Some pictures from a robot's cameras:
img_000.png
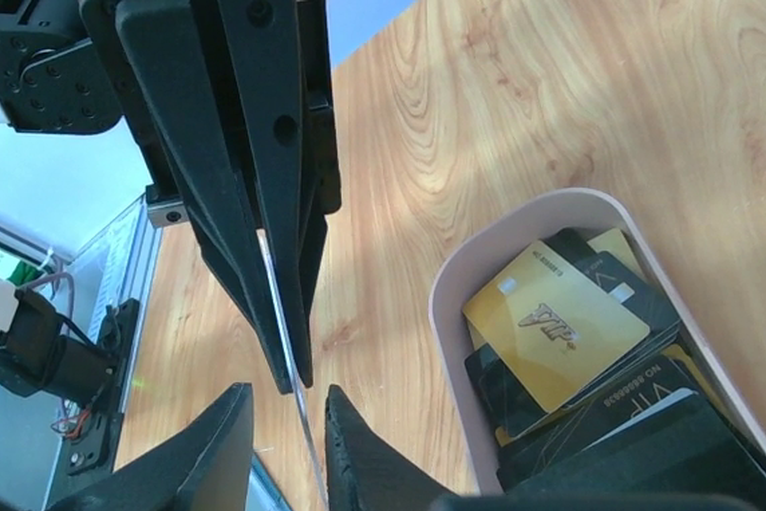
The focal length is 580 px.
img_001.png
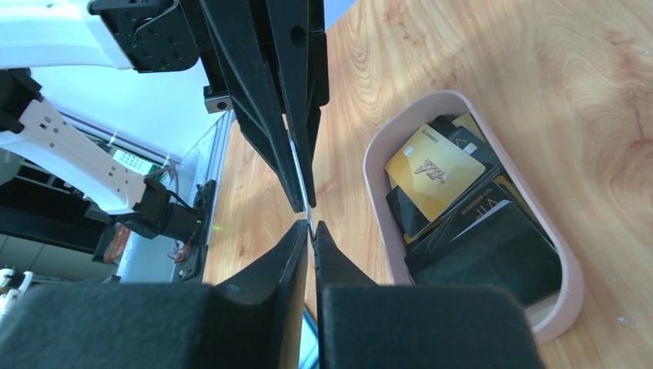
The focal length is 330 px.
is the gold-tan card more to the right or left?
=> right
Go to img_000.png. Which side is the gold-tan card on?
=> right
